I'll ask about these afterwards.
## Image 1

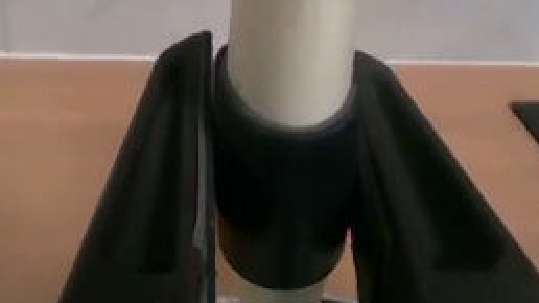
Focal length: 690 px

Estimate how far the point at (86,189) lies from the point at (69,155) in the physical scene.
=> The actual distance between the point at (69,155) and the point at (86,189) is close to 4.1 centimeters.
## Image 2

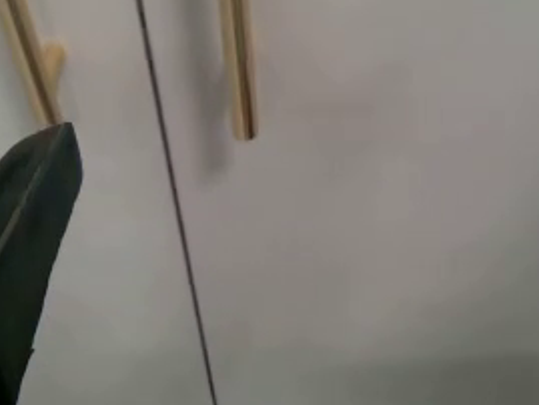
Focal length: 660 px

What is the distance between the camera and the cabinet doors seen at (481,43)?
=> Looking through the camera, the cabinet doors seen at (481,43) are about 25.6 centimeters away.
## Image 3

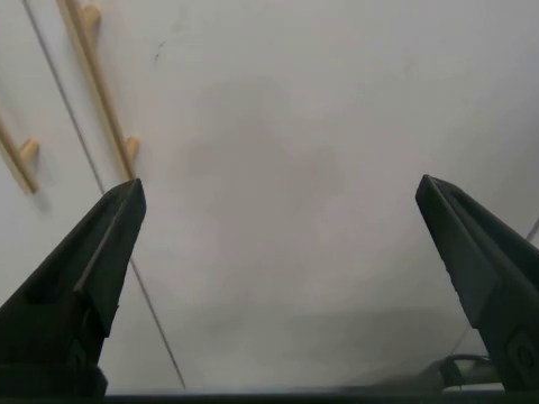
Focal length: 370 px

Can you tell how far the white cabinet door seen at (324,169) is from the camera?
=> The z-distance from the camera to the white cabinet door seen at (324,169) is 29.1 centimeters.
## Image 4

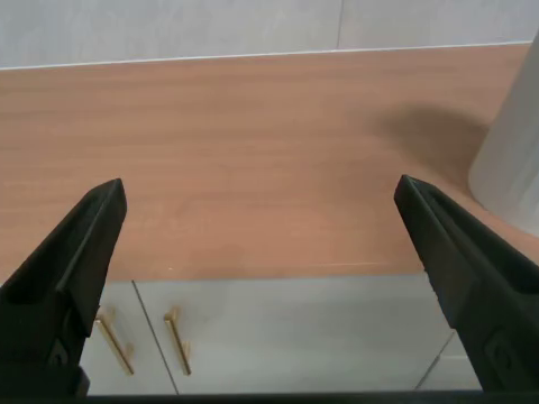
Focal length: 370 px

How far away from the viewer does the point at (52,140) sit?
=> The camera sees the point at (52,140) at a depth of 53.5 centimeters.
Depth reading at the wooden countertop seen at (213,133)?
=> The wooden countertop seen at (213,133) has a depth from the camera of 55.3 centimeters.
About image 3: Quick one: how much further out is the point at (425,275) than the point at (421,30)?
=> From the viewpoint, the point at (425,275) is farther than the point at (421,30) by approximately 18.1 centimeters.
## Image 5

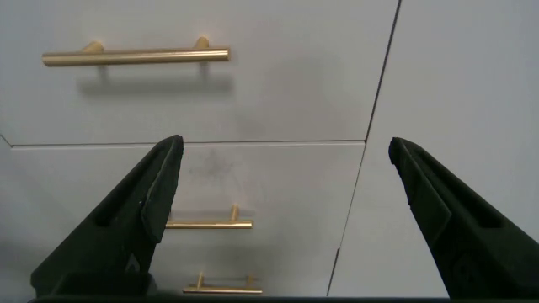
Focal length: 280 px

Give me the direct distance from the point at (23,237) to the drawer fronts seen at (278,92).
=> The direct distance between the point at (23,237) and the drawer fronts seen at (278,92) works out to 48.5 centimeters.
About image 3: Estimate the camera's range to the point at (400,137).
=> The picture puts the point at (400,137) at a depth of 27.5 centimeters.
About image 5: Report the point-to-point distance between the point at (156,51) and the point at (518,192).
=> The distance from the point at (156,51) to the point at (518,192) is 46.7 centimeters.
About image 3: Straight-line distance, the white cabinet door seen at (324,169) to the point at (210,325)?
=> As the crow flies, the white cabinet door seen at (324,169) to the point at (210,325) is 27.0 centimeters.
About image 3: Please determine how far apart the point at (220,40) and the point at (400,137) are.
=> The actual distance between the point at (220,40) and the point at (400,137) is close to 14.6 centimeters.
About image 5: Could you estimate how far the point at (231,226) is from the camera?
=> The distance between the lens and the point at (231,226) is 37.4 centimeters.
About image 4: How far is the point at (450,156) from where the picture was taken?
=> The range from the camera to the point at (450,156) is 51.9 centimeters.
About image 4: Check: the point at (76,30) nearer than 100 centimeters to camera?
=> Yes
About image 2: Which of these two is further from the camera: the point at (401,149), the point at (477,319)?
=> Comparing the point at (477,319) and the point at (401,149), the more distant object is the point at (477,319).
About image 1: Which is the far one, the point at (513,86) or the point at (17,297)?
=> Between the point at (17,297) and the point at (513,86), the one that lies farther from the camera is the point at (513,86).
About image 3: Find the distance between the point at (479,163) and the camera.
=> The point at (479,163) lies at roughly 29.7 centimeters from the camera.
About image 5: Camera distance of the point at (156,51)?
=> Along the camera's viewing axis, the point at (156,51) is 20.1 centimeters out.
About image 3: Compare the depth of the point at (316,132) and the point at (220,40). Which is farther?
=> Given the point at (316,132) and the point at (220,40), the farther one from the lens is the point at (316,132).
